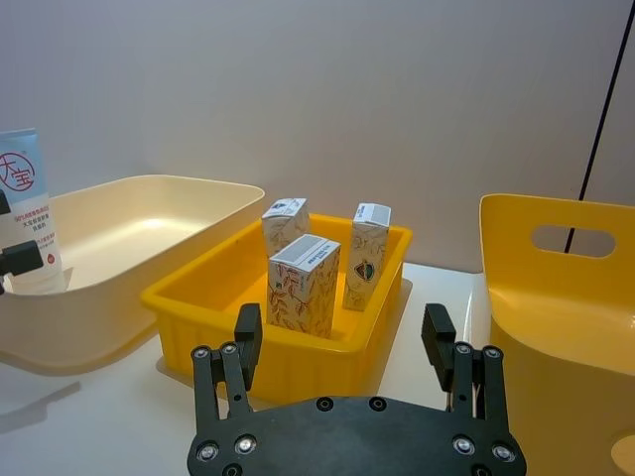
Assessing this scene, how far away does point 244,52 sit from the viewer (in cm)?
51.4

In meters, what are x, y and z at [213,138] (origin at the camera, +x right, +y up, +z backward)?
(-0.157, 0.149, -0.579)

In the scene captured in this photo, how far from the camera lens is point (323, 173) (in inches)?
21.11

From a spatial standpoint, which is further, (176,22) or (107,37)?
(107,37)

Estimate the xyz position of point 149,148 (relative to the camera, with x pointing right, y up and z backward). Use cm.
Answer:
(-27.7, 14.7, -63.1)

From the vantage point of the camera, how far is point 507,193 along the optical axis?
421 millimetres

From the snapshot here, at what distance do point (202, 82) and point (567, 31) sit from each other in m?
0.446

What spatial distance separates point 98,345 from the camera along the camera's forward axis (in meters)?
0.322

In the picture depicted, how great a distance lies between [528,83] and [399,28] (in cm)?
15.4

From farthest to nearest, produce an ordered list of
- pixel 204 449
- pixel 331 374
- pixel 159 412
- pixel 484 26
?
1. pixel 484 26
2. pixel 159 412
3. pixel 331 374
4. pixel 204 449

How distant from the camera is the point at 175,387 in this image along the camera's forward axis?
0.309 m

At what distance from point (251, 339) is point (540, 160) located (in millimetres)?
416

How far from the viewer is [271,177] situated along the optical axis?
56.8cm

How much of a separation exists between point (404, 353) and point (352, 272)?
0.300 feet

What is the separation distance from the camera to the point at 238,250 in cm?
41.6

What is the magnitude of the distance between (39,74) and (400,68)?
0.610 m

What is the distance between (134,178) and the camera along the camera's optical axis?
2.032 ft

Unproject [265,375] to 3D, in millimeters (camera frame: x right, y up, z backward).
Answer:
(-39, -100, -282)

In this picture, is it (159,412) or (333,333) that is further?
(333,333)

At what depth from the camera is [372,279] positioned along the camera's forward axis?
1.277 feet

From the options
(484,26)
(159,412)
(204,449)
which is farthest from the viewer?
(484,26)

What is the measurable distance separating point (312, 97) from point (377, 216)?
21.1 centimetres

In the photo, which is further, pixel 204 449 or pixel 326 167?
pixel 326 167
